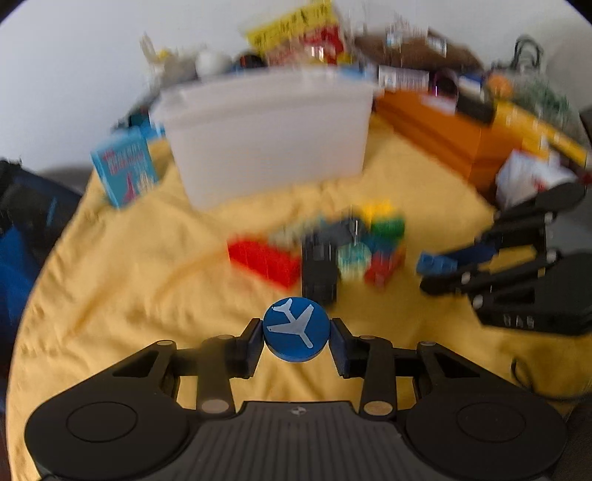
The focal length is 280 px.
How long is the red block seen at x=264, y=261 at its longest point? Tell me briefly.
Somewhere around 76 millimetres.
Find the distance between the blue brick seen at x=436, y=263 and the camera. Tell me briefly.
It's about 193 millimetres away.
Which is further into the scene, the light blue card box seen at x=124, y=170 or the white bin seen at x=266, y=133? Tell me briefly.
Looks like the light blue card box.
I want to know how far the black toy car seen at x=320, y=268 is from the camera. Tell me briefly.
About 243 millimetres.
